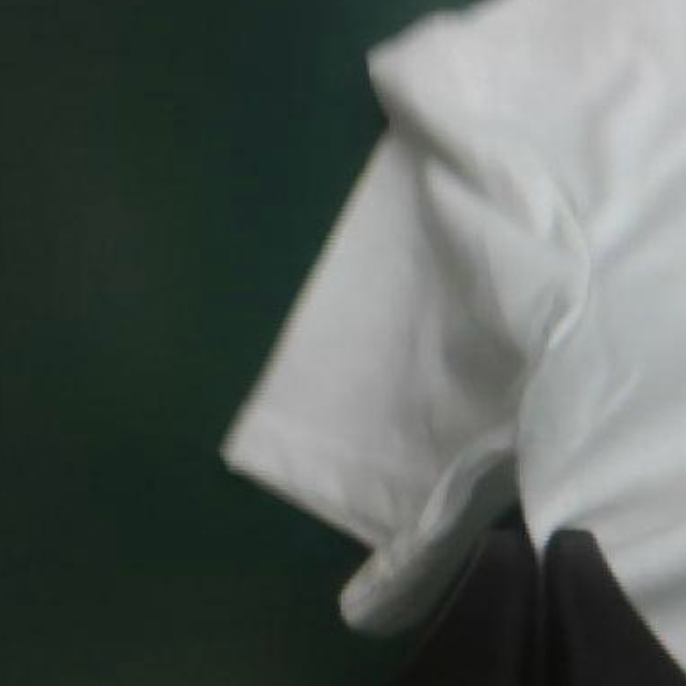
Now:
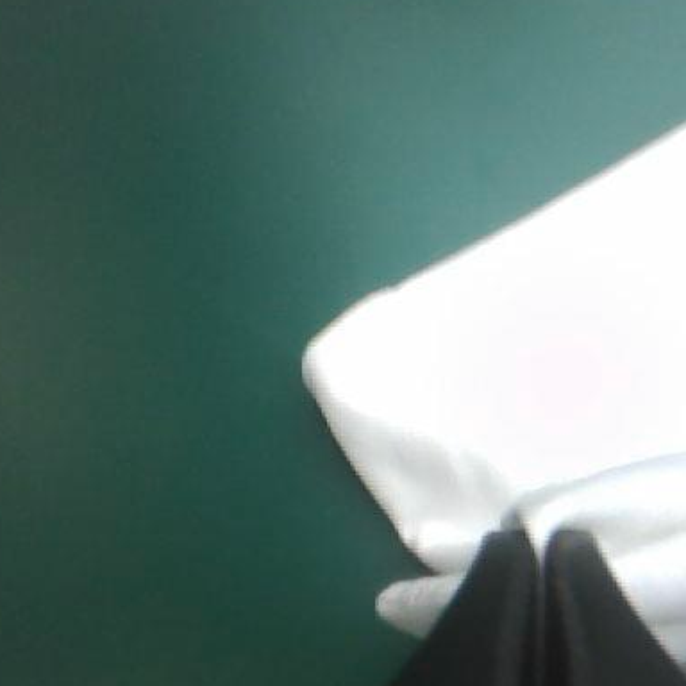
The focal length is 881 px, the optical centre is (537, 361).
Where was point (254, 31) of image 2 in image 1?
out of view
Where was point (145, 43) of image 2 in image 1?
out of view
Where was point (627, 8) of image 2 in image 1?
out of view
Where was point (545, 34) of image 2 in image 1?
out of view
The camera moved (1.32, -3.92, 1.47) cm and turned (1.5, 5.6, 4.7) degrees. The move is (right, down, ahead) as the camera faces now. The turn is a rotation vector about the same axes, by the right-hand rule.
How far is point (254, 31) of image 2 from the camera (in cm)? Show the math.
Same point in image 1: out of view, so can't triangulate
Depth by eye ≈ 37.1 cm
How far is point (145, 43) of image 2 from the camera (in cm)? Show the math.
Same point in image 1: out of view, so can't triangulate
Depth by eye ≈ 36.7 cm
